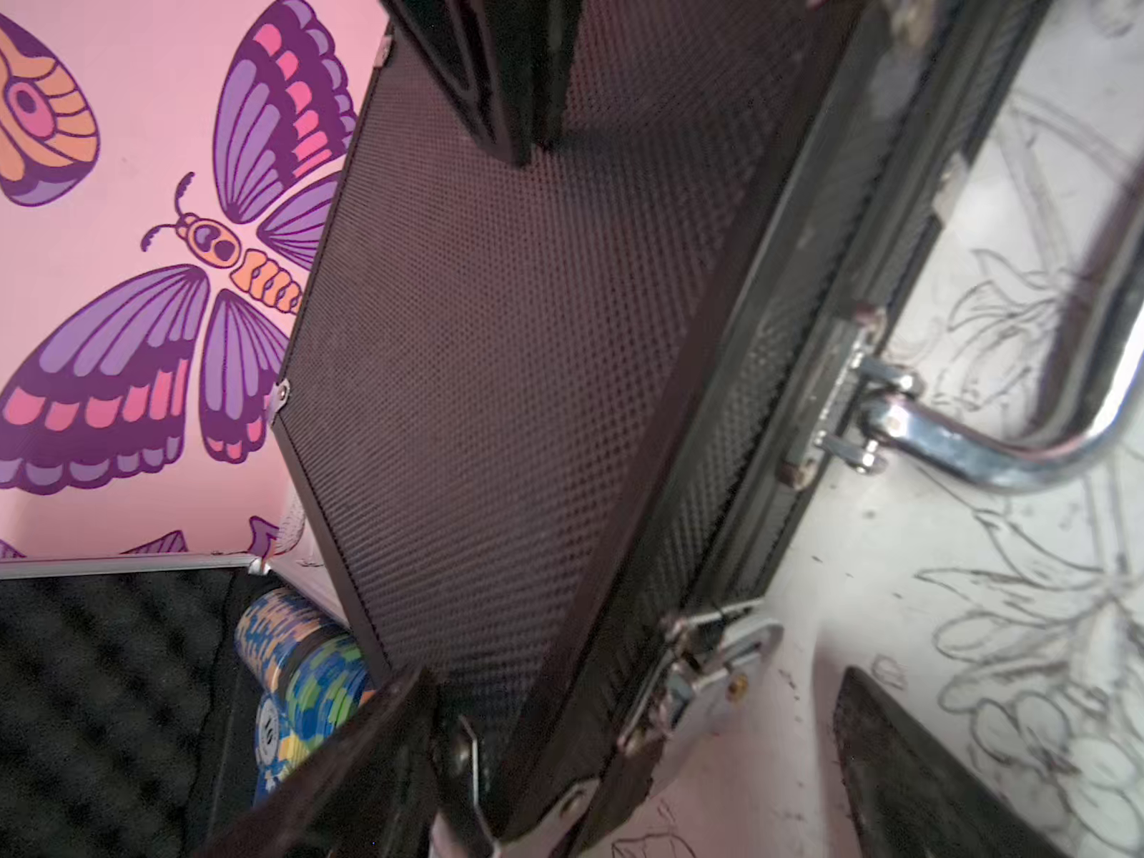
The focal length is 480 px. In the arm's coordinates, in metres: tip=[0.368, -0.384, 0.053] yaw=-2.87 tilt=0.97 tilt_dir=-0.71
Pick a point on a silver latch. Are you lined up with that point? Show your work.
Silver latch: at (714, 669)
Where the gripper would land if it went straight down: (635, 692)
Gap right in the picture: about 0.015 m
Gap up in the picture: about 0.005 m
Picture right, in the arm's axes = (cos(yaw), sin(yaw)) = (cos(-2.87), sin(-2.87)) = (-0.963, -0.268)
Picture up, in the arm's axes = (-sin(yaw), cos(yaw)) = (0.268, -0.963)
Move = gap right * picture right + gap up * picture up = 0.015 * (-0.963, -0.268) + 0.005 * (0.268, -0.963) = (-0.013, -0.009) m
Target = tip + move = (0.368, -0.384) + (-0.013, -0.009) = (0.355, -0.393) m
Distance to move = sqrt((-0.013)^2 + (-0.009)^2) = 0.016 m
Lined up (within 0.02 m)? 0.016 < 0.02, so yes
